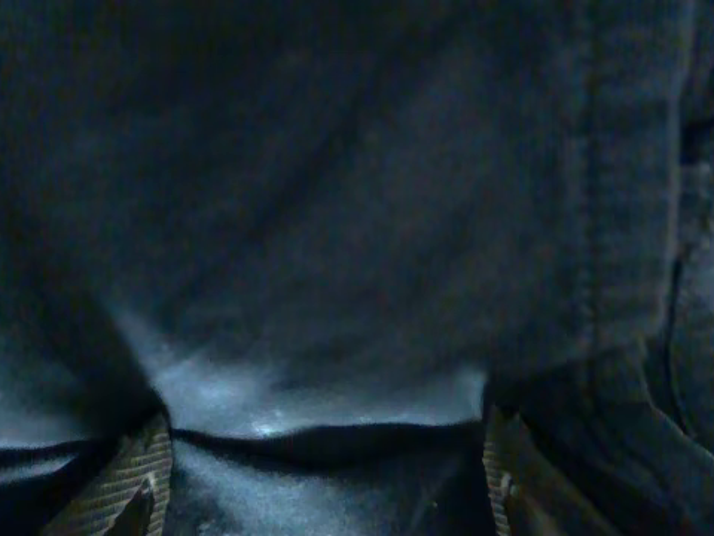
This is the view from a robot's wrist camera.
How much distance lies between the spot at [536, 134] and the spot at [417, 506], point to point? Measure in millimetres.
78mm

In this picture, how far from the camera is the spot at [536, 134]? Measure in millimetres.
79mm

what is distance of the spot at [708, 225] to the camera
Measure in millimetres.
88mm

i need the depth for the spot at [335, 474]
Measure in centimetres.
9.9cm

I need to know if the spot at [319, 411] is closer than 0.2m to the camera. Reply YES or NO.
YES

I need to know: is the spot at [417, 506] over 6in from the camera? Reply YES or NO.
NO

